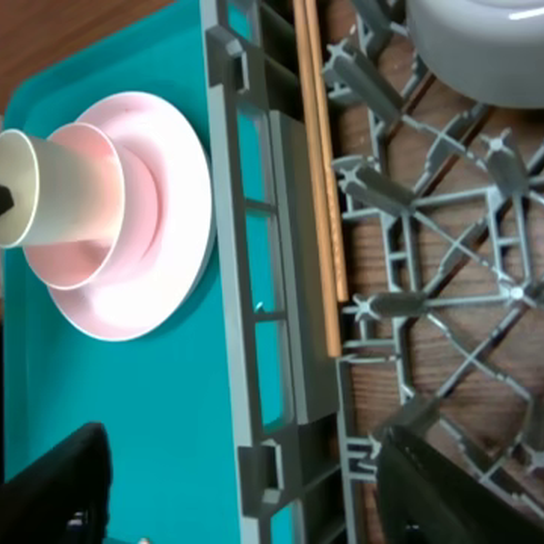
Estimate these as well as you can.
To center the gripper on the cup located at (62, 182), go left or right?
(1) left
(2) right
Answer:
1
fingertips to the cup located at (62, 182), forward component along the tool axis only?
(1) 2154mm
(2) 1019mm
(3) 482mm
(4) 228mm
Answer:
4
